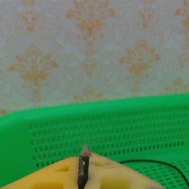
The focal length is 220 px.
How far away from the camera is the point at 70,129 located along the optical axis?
0.999ft

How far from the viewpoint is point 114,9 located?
0.259m

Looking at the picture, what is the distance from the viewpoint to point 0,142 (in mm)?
261

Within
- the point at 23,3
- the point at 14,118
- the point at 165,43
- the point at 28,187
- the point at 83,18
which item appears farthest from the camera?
the point at 165,43

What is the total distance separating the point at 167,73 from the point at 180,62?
0.94 inches

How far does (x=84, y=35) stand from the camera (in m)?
0.265

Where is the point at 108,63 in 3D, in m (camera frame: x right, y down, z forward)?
(0.019, -0.042, 0.293)

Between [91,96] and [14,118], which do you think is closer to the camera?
[14,118]

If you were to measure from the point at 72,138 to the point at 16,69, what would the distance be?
4.82 inches

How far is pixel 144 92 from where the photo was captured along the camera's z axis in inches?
13.12

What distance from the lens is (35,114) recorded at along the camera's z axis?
285 mm

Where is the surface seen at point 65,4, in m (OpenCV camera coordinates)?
(-0.033, -0.102, 0.241)

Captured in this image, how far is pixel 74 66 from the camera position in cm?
28.2

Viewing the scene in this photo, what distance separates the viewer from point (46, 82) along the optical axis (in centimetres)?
28.2

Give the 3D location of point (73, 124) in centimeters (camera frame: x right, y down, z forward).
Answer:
(-3.0, 4.1, 30.1)

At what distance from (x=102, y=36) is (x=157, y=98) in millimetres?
131

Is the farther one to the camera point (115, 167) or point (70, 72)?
point (70, 72)

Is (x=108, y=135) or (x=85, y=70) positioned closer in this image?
(x=85, y=70)

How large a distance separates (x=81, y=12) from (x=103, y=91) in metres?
0.115

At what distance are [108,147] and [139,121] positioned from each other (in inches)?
2.38

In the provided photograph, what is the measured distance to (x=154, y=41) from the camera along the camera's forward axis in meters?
0.295

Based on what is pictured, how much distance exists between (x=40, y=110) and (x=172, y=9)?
0.218 m

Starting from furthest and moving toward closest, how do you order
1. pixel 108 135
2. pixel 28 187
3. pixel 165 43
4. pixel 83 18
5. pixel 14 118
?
pixel 108 135
pixel 165 43
pixel 14 118
pixel 83 18
pixel 28 187
